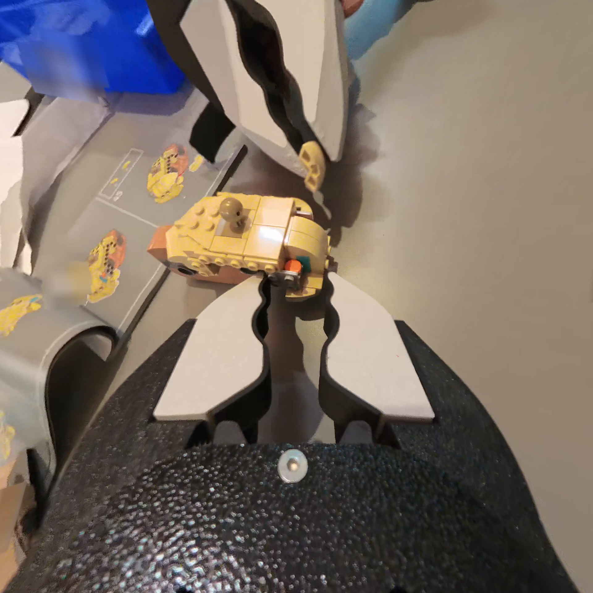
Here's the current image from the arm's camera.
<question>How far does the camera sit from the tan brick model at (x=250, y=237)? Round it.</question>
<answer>About 11 cm.</answer>
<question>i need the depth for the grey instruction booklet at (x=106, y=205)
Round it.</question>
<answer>About 23 cm.</answer>
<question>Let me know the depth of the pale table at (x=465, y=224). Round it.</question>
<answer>About 14 cm.</answer>
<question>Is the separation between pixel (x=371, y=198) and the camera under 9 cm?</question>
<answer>Nope.</answer>
